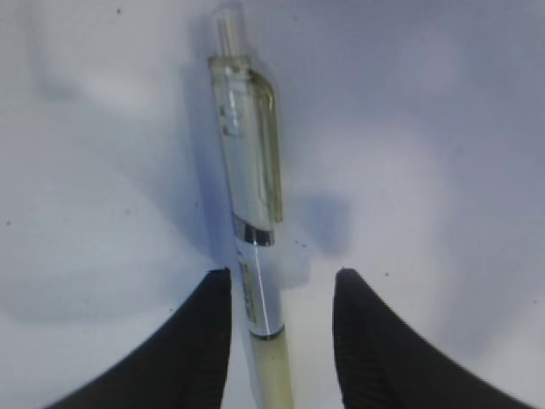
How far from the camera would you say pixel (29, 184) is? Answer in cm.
12.2 centimetres or so.

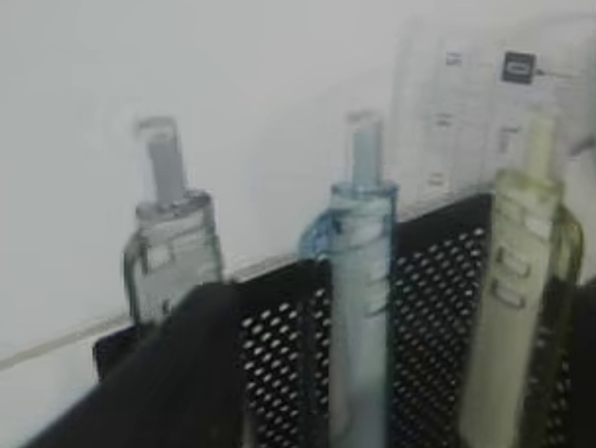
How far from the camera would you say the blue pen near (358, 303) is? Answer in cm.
15.5 centimetres or so.

